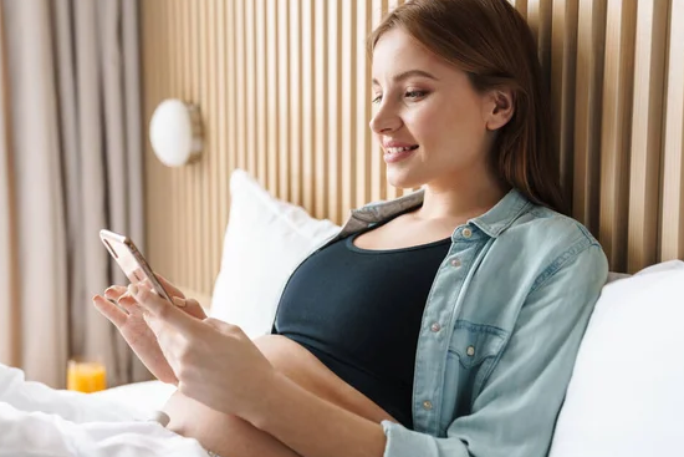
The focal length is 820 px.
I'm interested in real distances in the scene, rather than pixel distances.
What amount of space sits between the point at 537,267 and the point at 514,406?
190 mm

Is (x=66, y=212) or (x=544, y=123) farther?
(x=66, y=212)

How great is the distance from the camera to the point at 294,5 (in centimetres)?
192

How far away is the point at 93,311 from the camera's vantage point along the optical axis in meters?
2.64

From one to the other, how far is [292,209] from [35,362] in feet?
3.97

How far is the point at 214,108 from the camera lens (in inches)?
90.7

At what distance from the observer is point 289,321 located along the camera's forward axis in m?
1.30

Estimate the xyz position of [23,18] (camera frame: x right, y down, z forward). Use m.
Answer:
(-0.95, -0.63, 2.44)

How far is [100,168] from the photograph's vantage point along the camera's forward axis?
2.63 metres

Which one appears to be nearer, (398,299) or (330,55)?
(398,299)

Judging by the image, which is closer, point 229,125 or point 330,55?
point 330,55

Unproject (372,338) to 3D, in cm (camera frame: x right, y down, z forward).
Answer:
(4, 16, 117)

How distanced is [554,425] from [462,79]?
1.69ft

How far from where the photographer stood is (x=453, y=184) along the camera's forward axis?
1.29 meters

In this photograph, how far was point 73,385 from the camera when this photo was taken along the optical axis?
98.0 inches

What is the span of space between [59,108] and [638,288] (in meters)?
2.07

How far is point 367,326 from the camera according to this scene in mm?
1173

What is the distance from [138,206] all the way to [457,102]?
5.64ft

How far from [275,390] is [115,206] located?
71.0 inches

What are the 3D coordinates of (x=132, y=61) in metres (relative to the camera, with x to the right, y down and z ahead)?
(-0.68, -0.54, 2.68)

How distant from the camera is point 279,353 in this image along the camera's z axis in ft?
4.02

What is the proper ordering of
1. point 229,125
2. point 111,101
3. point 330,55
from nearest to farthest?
point 330,55, point 229,125, point 111,101

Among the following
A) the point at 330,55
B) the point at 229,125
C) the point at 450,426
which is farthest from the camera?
the point at 229,125
